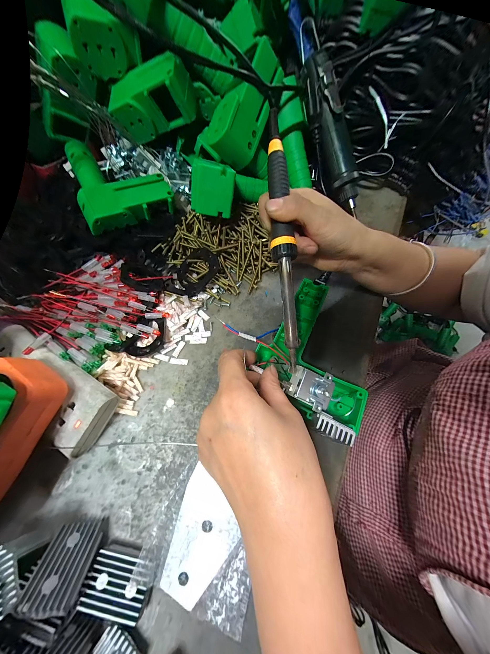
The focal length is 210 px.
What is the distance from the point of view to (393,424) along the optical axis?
288 mm

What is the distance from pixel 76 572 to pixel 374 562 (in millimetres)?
320

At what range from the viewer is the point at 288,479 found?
0.109 m

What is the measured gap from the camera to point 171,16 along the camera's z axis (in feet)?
0.724

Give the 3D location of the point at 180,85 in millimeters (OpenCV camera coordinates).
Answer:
(-79, -295, 253)

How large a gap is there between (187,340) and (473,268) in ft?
1.176

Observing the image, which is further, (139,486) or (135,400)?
(135,400)

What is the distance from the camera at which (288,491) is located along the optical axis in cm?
10.6

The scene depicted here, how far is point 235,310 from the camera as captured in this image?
0.914 feet

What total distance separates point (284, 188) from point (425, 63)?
36.4 cm

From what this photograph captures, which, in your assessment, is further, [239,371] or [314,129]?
[314,129]

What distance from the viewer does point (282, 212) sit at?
7.06 inches

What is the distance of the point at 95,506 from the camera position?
18.5 cm

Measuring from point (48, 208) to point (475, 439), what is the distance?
534 mm

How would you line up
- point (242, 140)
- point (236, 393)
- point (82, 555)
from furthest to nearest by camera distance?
point (242, 140) → point (82, 555) → point (236, 393)

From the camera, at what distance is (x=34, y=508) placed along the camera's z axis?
18.6 centimetres

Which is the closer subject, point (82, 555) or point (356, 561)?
point (82, 555)

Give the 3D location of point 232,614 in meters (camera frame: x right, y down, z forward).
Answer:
(-0.009, 0.209, 0.150)

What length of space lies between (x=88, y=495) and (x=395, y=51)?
2.153 feet

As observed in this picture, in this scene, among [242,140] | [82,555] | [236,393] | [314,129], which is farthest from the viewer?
[314,129]

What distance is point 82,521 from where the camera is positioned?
0.175 m

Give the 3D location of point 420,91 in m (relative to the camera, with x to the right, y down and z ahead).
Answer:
(0.265, -0.356, 0.312)

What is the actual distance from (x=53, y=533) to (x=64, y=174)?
436 mm
